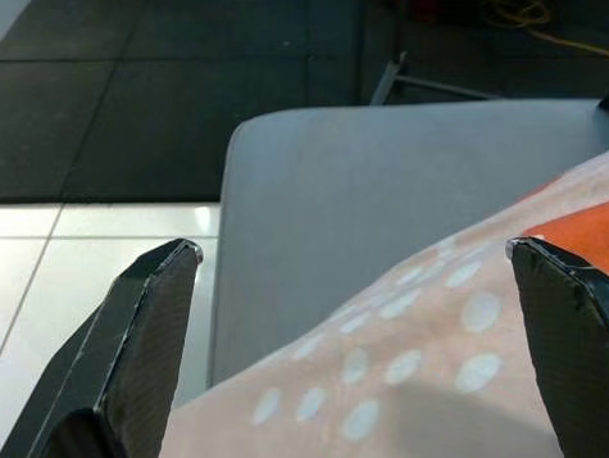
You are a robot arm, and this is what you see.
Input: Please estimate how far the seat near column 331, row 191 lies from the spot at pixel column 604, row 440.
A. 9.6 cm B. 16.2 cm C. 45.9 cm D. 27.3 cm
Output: C
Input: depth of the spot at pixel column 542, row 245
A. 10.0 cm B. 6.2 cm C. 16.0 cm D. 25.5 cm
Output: A
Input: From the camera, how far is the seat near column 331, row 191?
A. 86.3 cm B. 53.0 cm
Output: B
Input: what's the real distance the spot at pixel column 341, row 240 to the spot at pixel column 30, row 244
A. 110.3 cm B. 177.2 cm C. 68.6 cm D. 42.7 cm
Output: C
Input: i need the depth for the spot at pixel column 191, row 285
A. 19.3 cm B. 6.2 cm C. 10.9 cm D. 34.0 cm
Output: C
